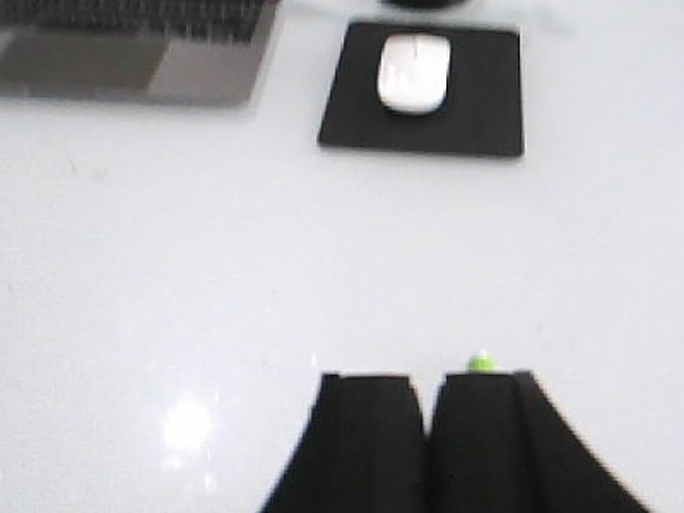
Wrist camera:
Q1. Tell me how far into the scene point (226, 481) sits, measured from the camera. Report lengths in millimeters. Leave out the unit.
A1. 468

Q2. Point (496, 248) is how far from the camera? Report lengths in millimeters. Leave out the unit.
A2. 578

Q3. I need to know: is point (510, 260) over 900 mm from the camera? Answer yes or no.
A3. no

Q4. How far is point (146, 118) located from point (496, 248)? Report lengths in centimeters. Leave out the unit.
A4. 30.5

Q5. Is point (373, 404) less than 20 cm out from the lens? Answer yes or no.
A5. yes

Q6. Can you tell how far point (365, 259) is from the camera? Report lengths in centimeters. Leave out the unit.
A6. 57.6

